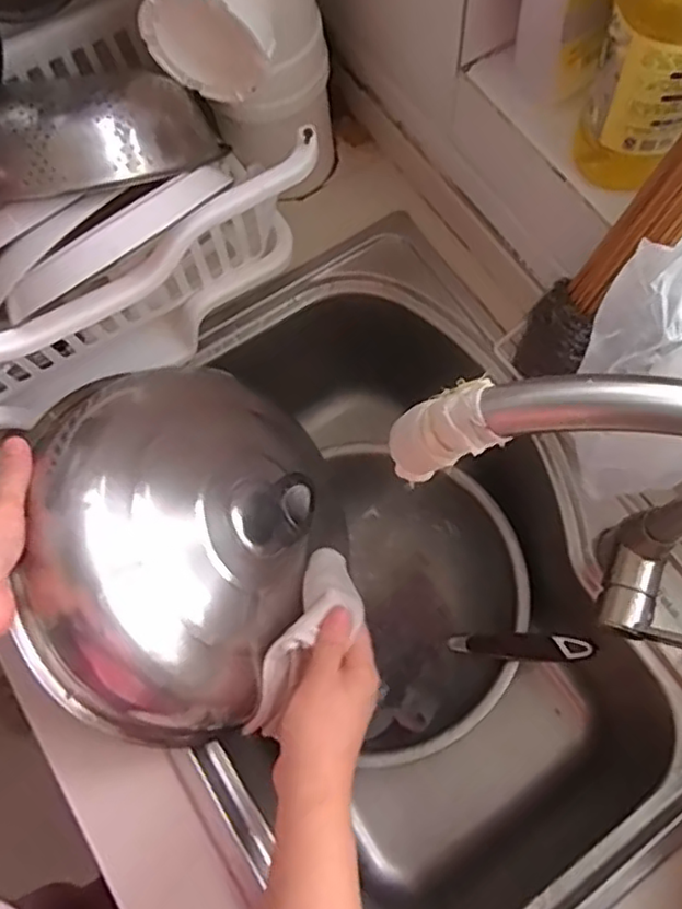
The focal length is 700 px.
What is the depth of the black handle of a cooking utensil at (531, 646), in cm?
68.2
